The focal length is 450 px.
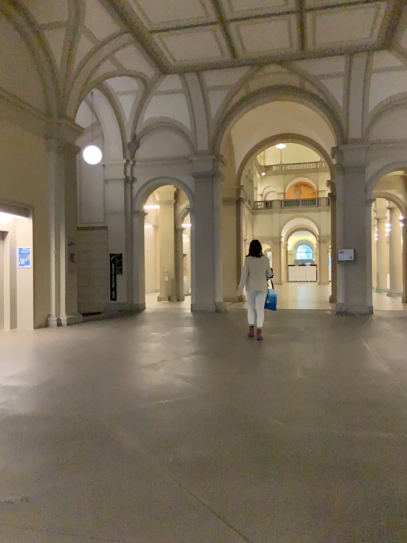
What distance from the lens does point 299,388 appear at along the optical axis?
437 centimetres

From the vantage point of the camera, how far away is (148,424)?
343 cm

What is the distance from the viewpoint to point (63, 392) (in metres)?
4.32

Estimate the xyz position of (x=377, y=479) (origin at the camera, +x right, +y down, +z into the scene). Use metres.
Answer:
(0.97, 1.17, 2.51)

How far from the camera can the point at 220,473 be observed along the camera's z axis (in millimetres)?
2600

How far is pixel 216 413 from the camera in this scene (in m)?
3.66

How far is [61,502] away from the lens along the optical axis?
90.4 inches

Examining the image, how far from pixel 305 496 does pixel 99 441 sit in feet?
4.80

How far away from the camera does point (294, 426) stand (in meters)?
3.34

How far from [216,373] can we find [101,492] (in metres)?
2.67

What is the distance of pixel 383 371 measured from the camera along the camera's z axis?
194 inches

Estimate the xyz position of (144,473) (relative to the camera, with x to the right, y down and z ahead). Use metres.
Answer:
(-0.35, 1.18, 2.61)

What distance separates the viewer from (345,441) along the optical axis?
305 centimetres

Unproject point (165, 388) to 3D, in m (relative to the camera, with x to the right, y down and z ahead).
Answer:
(-0.38, 1.16, 4.43)
